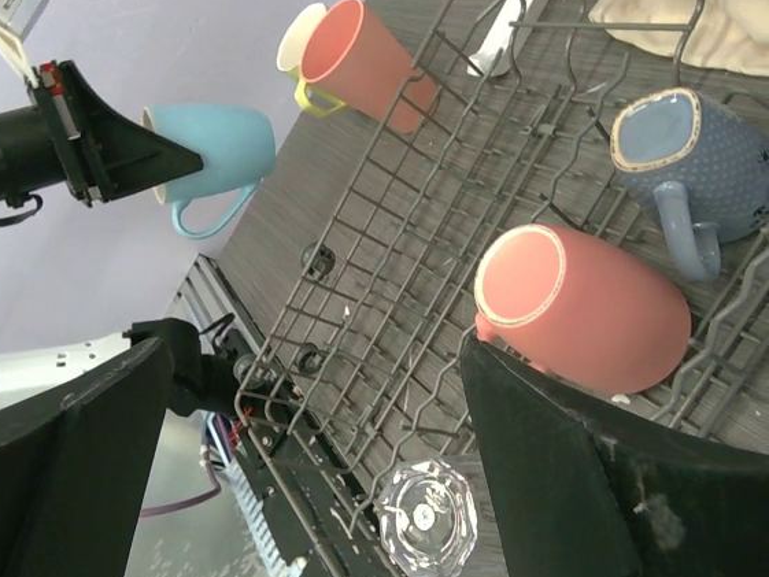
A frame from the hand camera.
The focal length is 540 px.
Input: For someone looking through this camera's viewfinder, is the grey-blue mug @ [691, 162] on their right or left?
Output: right
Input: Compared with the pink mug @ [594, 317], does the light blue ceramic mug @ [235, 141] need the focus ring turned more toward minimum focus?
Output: no
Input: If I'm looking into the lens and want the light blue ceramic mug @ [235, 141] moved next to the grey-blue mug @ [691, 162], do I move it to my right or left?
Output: left
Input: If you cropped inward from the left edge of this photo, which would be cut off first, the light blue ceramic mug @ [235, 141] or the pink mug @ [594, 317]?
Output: the light blue ceramic mug
